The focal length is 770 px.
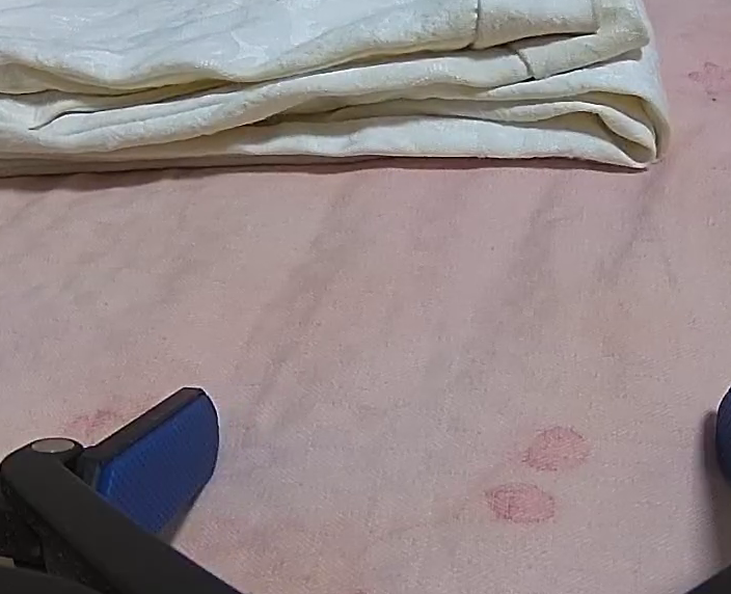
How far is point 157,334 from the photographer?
0.568 ft

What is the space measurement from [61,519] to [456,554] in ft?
0.237

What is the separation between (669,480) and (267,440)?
0.077 metres

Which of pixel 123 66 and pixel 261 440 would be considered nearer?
pixel 261 440

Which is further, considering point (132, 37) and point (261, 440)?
point (132, 37)

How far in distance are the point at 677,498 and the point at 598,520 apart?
16 mm

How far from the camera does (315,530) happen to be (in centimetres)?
13.5

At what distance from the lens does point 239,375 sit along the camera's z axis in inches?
6.42

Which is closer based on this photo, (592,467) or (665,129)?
(592,467)

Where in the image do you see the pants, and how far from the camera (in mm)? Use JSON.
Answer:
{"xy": [271, 20], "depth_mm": 218}

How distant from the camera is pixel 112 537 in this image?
0.248ft

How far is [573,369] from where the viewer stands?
0.155m

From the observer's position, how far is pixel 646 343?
158mm

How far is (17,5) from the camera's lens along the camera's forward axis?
0.259m

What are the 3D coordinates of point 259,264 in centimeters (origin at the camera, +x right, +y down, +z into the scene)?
(-2.6, -0.8, 18.7)

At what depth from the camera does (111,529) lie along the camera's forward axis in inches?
3.03

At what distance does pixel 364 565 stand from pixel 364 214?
96 millimetres

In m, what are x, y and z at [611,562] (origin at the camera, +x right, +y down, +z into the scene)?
(0.041, 0.046, 0.123)
